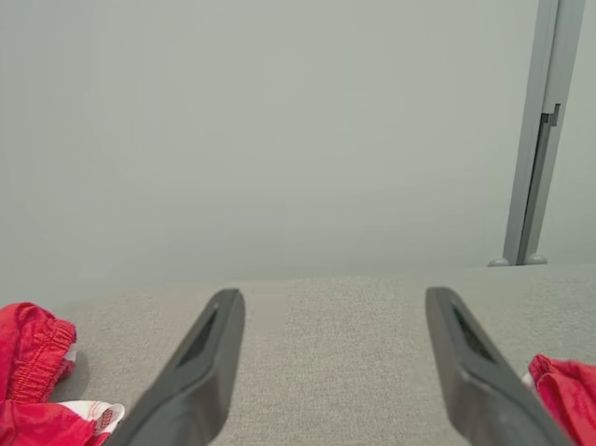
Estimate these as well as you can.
whether the surface at column 123, row 217 is farther from the viewer than the surface at column 398, row 290
(yes/no) -> yes
Which has the lower depth value, the surface at column 497, row 193 or the surface at column 563, row 409? -> surface at column 563, row 409
Estimate the distance from the camera to the surface at column 346, row 180. (Unit: centimetres) Round it. -> 76
camera to the surface at column 301, row 196 distance pls
(Unit: centimetres) Round it. -> 77
Please estimate how far the surface at column 497, row 193 lies from the surface at column 301, row 196. (Unit: centimetres) Round it. -> 33
What's the depth of the surface at column 557, row 249 in this frame in centimetres? Round it. -> 79
Compute the norm of the vector from the surface at column 563, row 409 to the surface at column 398, row 290. (Unit: centimetres) Round it. -> 24
If I drew a straight line from the surface at column 557, row 249 to the surface at column 346, row 180, how long would it be in centimetres? Round it. -> 41
